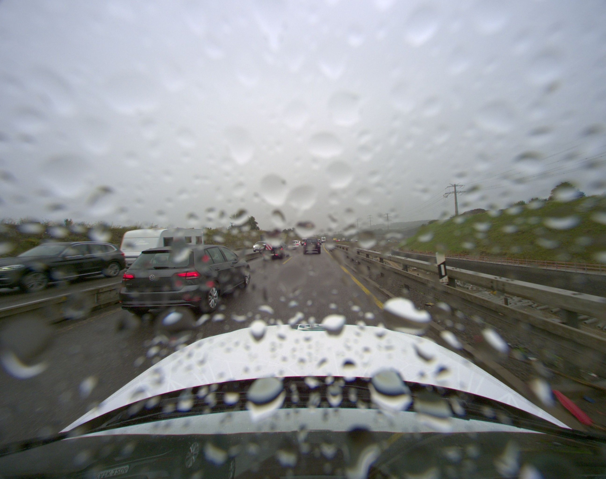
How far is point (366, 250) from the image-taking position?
9.87 meters

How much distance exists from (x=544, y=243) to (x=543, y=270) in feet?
41.8

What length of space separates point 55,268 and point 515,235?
265 ft

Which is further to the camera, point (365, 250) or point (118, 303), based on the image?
point (365, 250)

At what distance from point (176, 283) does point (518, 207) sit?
347ft

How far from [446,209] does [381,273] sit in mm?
4408

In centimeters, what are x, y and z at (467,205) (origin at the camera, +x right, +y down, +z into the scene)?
(272, -54, 384)

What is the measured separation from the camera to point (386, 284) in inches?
267

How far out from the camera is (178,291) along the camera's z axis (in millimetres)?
3924

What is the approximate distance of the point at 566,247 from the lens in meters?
42.1

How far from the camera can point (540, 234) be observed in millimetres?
51229

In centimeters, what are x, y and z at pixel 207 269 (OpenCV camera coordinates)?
(-206, 64, 469)

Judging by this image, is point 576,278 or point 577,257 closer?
point 576,278

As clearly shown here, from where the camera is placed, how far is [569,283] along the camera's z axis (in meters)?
35.3

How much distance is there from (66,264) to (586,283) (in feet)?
183

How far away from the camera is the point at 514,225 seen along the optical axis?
64144 millimetres

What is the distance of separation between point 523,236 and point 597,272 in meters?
27.5

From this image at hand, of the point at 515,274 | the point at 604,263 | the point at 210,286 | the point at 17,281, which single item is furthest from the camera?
the point at 515,274

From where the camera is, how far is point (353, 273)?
30.8ft

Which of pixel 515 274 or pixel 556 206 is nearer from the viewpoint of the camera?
pixel 515 274

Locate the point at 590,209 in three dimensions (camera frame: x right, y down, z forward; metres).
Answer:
(62.98, -6.34, 50.35)

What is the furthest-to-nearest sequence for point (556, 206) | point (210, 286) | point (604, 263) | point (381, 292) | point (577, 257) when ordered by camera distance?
point (556, 206) → point (577, 257) → point (604, 263) → point (381, 292) → point (210, 286)

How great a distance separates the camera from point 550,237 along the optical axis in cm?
4800
